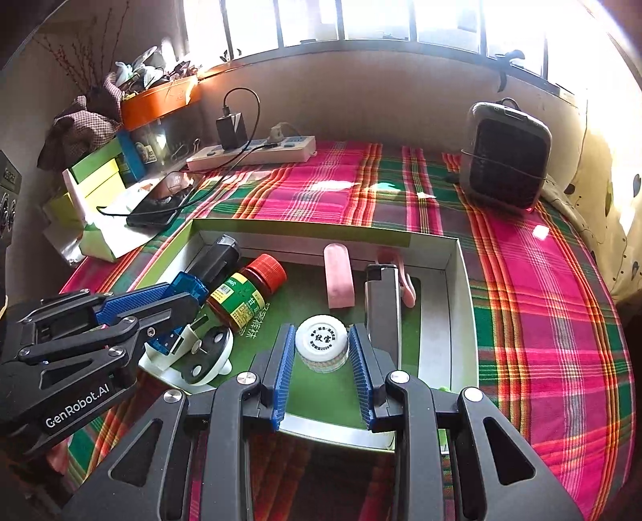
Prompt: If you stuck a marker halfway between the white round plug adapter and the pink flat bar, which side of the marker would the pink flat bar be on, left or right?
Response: Right

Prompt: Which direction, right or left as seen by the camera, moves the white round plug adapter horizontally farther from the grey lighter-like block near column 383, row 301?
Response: Left

